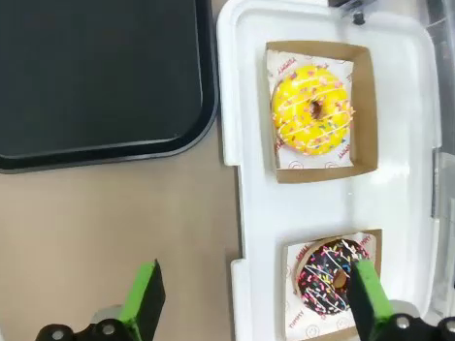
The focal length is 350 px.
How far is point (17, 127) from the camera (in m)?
0.29
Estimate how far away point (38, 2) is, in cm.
29.0
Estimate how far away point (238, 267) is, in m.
0.34
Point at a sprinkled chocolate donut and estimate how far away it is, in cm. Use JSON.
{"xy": [322, 274], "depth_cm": 35.7}
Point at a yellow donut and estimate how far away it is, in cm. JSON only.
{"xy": [311, 108], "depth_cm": 36.4}
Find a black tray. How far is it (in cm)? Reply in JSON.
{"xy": [89, 46], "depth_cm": 31.1}
